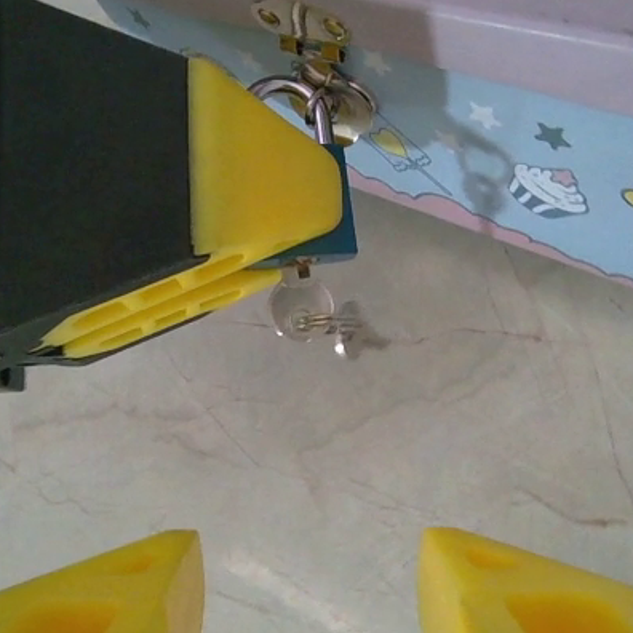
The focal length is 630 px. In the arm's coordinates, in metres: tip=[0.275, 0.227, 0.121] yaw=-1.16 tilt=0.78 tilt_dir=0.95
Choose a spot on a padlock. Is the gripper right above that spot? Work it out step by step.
Padlock: pixel (347, 240)
Going straight down, the gripper lands at: (474, 498)
Offset right in the picture ≈ -0.005 m
Offset up in the picture ≈ 0.059 m
Picture right, in the arm's axes = (cos(yaw), sin(yaw)) = (cos(-1.16), sin(-1.16)) = (0.399, -0.917)
Picture up, in the arm's axes = (-sin(yaw), cos(yaw)) = (0.917, 0.399)
Move = offset right × picture right + offset up × picture up = -0.005 × (0.399, -0.917) + 0.059 × (0.917, 0.399) = (0.052, 0.028) m
Target = tip + move = (0.275, 0.227) + (0.052, 0.028) = (0.327, 0.255) m
Distance to move = √(0.052² + 0.028²) = 0.059 m
Lined up (within 0.02 m)? 0.059 ≥ 0.02, so no
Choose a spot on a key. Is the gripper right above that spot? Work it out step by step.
Key: pixel (296, 307)
Going straight down, the gripper lands at: (474, 498)
Offset right in the picture ≈ -0.021 m
Offset up in the picture ≈ 0.047 m
Picture right, in the arm's axes = (cos(yaw), sin(yaw)) = (cos(-1.16), sin(-1.16)) = (0.399, -0.917)
Picture up, in the arm's axes = (-sin(yaw), cos(yaw)) = (0.917, 0.399)
Move = offset right × picture right + offset up × picture up = -0.021 × (0.399, -0.917) + 0.047 × (0.917, 0.399) = (0.035, 0.038) m
Target = tip + move = (0.275, 0.227) + (0.035, 0.038) = (0.310, 0.265) m
Distance to move = √(0.035² + 0.038²) = 0.052 m
Lined up (within 0.02 m)? 0.052 ≥ 0.02, so no
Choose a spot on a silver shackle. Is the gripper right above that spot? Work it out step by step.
Silver shackle: pixel (323, 123)
Going straight down, the gripper lands at: (474, 498)
Offset right in the picture ≈ -0.008 m
Offset up in the picture ≈ 0.084 m
Picture right, in the arm's axes = (cos(yaw), sin(yaw)) = (cos(-1.16), sin(-1.16)) = (0.399, -0.917)
Picture up, in the arm's axes = (-sin(yaw), cos(yaw)) = (0.917, 0.399)
Move = offset right × picture right + offset up × picture up = -0.008 × (0.399, -0.917) + 0.084 × (0.917, 0.399) = (0.074, 0.041) m
Target = tip + move = (0.275, 0.227) + (0.074, 0.041) = (0.349, 0.268) m
Distance to move = √(0.074² + 0.041²) = 0.085 m
Lined up (within 0.02 m)? 0.085 ≥ 0.02, so no
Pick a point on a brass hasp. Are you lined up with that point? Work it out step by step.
Brass hasp: pixel (302, 23)
Going straight down, the gripper lands at: (474, 498)
Offset right in the picture ≈ -0.004 m
Offset up in the picture ≈ 0.097 m
Picture right, in the arm's axes = (cos(yaw), sin(yaw)) = (cos(-1.16), sin(-1.16)) = (0.399, -0.917)
Picture up, in the arm's axes = (-sin(yaw), cos(yaw)) = (0.917, 0.399)
Move = offset right × picture right + offset up × picture up = -0.004 × (0.399, -0.917) + 0.097 × (0.917, 0.399) = (0.087, 0.042) m
Target = tip + move = (0.275, 0.227) + (0.087, 0.042) = (0.362, 0.269) m
Distance to move = √(0.087² + 0.042²) = 0.097 m
Lined up (within 0.02 m)? 0.097 ≥ 0.02, so no
